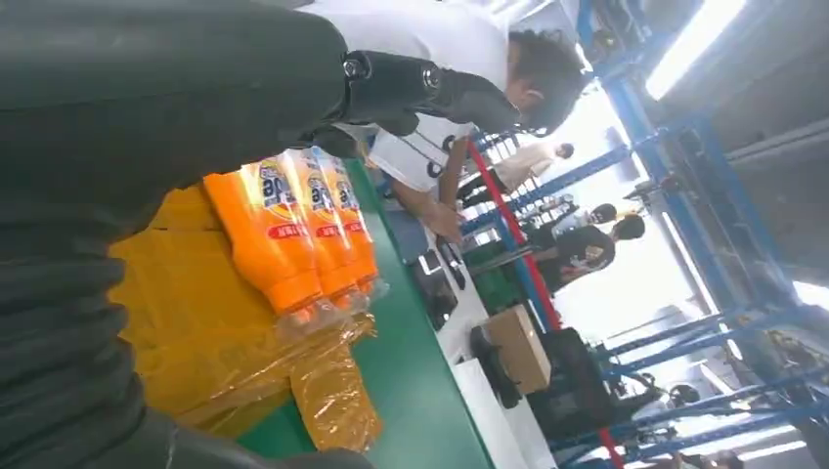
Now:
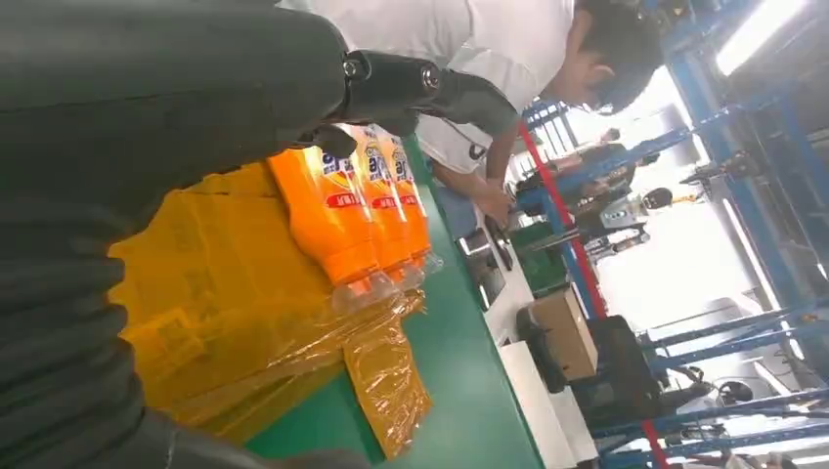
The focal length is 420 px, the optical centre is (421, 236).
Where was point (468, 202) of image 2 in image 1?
[419, 225]
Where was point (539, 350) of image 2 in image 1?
[492, 366]
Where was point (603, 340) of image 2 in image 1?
[558, 352]
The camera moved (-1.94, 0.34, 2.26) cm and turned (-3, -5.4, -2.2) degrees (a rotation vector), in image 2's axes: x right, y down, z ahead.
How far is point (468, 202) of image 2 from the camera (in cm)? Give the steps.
Match in image 1: (419, 225)
Lens distortion: small
Corrected for the turn = (419, 225) rotated by (3, 5.4, 2.2) degrees = (460, 204)
Shift in x = 460 - 468 = -8 px, too small to triangulate
Estimated depth ≈ 103.2 cm
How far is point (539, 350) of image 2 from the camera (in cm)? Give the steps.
Match in image 1: (492, 366)
Lens distortion: small
Corrected for the turn = (492, 366) rotated by (3, 5.4, 2.2) degrees = (527, 348)
Shift in x = 527 - 539 = -12 px
Pixels from centre = 527 - 421 = 106 px
Depth = (focal length × move right - pixels from centre × move ahead) / shift = (420 × (-1.94) - 106 × 2.26) / (-12) = (-814.8 - 239.56) / (-12) = -1054.36 / (-12) = 87.9 cm
